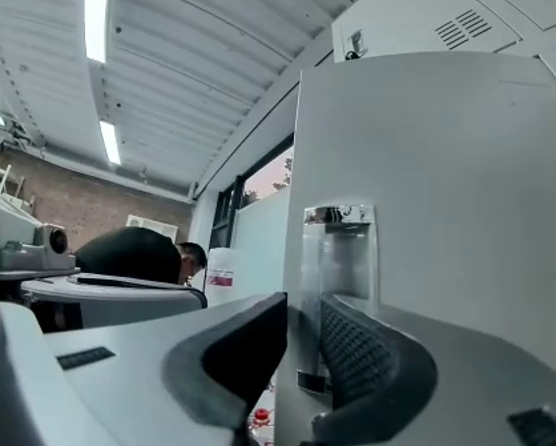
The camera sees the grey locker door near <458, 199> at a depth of 0.08m.
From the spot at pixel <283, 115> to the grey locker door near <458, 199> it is 1.99m.
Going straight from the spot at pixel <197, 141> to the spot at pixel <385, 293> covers 3.19m.
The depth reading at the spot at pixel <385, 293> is 0.10m.
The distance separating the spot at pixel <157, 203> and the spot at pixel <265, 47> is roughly 3.82m.
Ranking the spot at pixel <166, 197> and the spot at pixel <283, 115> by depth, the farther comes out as the spot at pixel <166, 197>.
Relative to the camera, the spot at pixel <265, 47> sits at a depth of 1.33m.
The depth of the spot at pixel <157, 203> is 4.07m.
